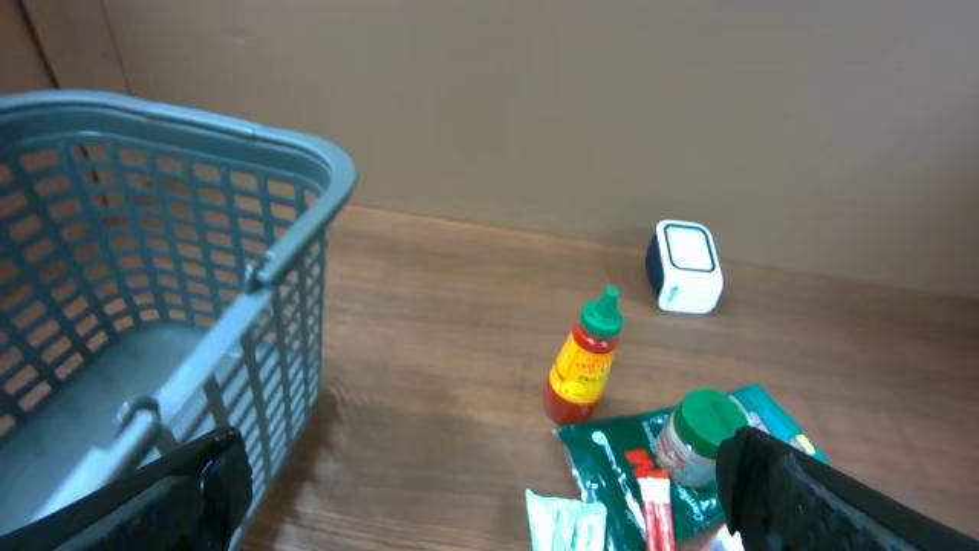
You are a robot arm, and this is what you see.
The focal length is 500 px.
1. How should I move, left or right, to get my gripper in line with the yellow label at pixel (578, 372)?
right
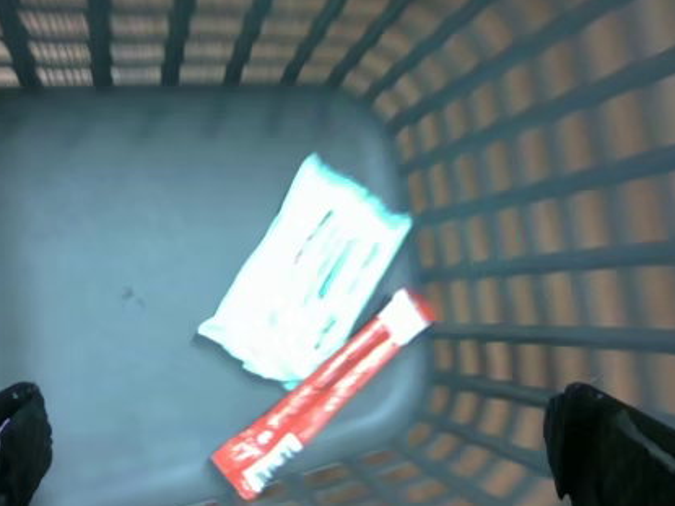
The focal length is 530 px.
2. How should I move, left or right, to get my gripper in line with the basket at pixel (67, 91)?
left
